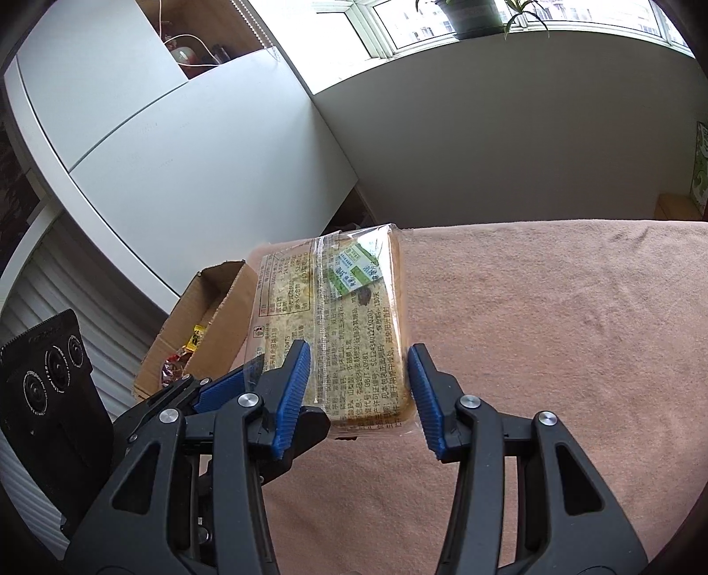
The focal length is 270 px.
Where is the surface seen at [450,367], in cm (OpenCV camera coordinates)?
(7.7, 7.1, 20.2)

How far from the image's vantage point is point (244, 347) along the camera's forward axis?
34.1 centimetres

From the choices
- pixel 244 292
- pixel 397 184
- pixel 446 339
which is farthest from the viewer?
pixel 397 184

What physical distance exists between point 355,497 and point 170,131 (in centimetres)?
61.0

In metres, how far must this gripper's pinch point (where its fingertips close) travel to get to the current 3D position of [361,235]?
0.069

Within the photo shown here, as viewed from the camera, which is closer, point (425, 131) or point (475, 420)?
point (475, 420)

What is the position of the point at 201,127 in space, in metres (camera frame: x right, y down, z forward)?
(-0.314, -0.309, 0.427)

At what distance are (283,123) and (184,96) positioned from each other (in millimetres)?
278

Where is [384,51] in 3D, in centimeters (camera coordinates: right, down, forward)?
(14.5, -112.6, 99.5)

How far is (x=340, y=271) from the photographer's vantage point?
0.491 ft

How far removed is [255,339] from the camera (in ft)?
0.501

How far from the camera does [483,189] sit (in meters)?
0.679

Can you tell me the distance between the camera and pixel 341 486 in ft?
0.552

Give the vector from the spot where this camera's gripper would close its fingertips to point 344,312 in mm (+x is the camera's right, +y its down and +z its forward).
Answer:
(-7, -20, 5)

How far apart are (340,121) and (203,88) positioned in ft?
1.338

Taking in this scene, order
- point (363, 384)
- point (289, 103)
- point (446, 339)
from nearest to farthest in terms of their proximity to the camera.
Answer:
point (363, 384), point (446, 339), point (289, 103)

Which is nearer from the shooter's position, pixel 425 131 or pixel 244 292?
pixel 244 292

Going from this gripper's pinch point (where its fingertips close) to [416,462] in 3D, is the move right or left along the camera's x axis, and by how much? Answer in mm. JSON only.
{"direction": "right", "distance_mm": 43}

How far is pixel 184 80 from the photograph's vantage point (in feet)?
1.205

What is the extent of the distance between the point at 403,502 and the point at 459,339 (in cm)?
14.0

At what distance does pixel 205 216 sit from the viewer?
0.462 m

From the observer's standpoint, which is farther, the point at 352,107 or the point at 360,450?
the point at 352,107

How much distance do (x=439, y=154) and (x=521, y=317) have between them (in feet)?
1.973

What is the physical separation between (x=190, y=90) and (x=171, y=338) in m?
0.498

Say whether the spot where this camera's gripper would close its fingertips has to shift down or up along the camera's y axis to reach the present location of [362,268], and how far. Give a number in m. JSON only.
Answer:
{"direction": "up", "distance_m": 0.042}

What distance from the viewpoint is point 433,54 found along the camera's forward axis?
1.468 feet

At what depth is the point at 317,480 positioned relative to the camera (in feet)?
0.587
